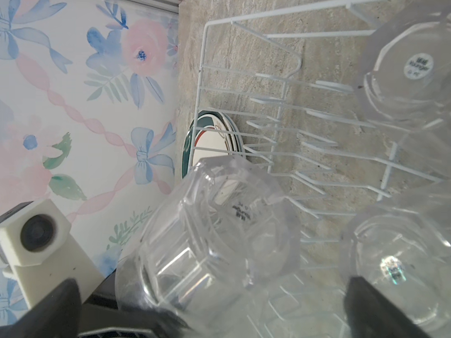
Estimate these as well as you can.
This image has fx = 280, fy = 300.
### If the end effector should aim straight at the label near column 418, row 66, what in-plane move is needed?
10.8 cm to the right, then 5.2 cm up

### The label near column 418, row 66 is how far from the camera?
roughly 14.4 cm

